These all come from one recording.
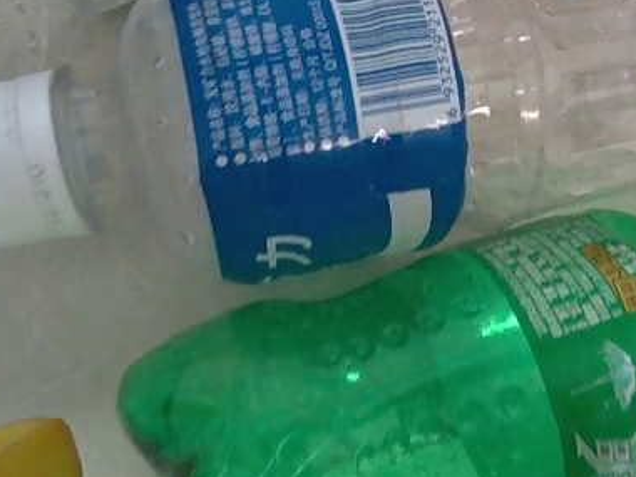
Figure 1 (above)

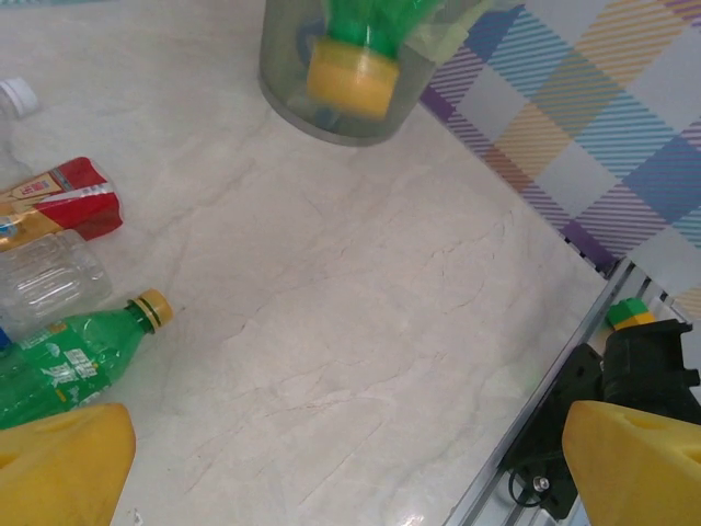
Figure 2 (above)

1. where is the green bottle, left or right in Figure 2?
left
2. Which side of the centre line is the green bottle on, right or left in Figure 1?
right
